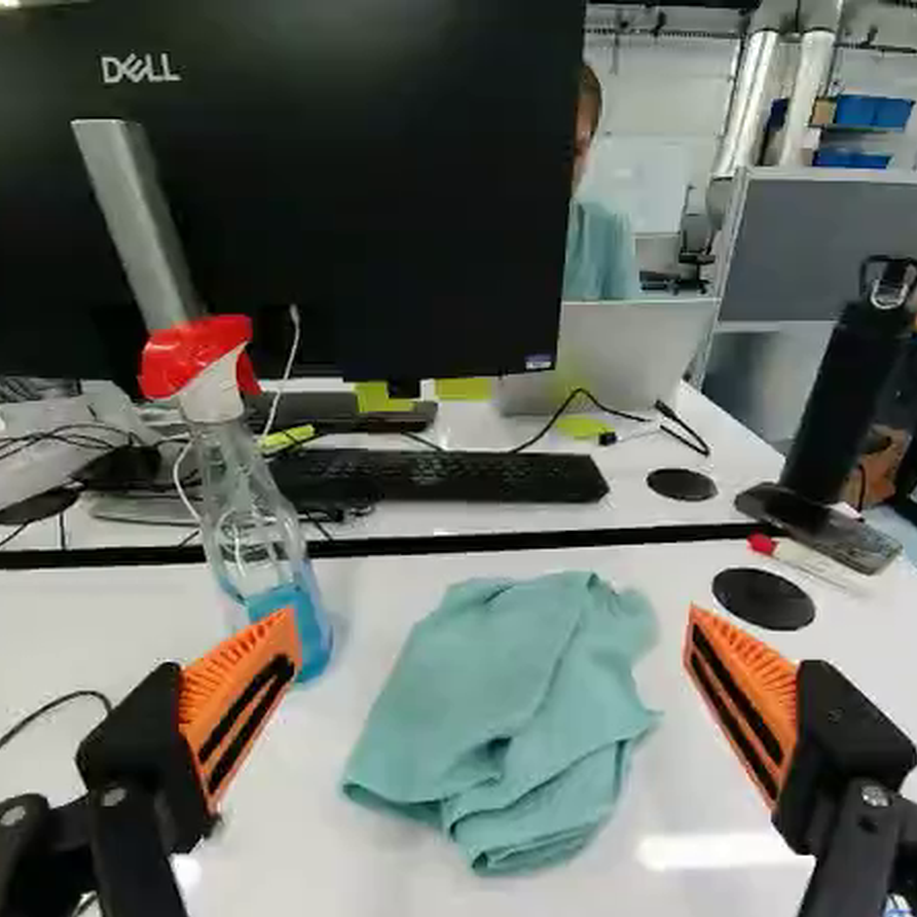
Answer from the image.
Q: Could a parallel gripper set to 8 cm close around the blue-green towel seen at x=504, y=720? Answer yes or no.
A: no
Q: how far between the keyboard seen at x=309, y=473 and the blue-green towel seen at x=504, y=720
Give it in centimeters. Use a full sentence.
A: The Euclidean distance from the keyboard seen at x=309, y=473 to the blue-green towel seen at x=504, y=720 measures 41.8 cm.
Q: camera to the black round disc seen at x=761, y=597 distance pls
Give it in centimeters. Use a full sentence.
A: The black round disc seen at x=761, y=597 is at a depth of 47.5 cm.
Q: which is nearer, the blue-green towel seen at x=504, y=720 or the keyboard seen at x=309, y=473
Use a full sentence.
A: Comparing the blue-green towel seen at x=504, y=720 with the keyboard seen at x=309, y=473, the nearer to the camera is the blue-green towel.
